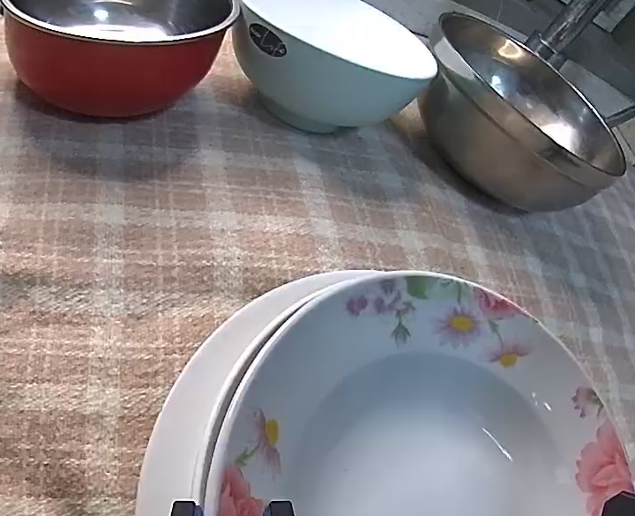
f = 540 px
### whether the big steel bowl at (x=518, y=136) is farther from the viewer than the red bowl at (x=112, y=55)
Yep.

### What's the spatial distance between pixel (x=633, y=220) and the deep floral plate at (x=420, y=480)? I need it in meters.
0.400

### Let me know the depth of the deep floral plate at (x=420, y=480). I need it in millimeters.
174

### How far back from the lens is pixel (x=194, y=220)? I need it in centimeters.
22.5

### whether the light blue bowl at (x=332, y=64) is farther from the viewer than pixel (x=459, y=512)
Yep.

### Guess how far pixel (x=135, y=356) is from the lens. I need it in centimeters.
18.2

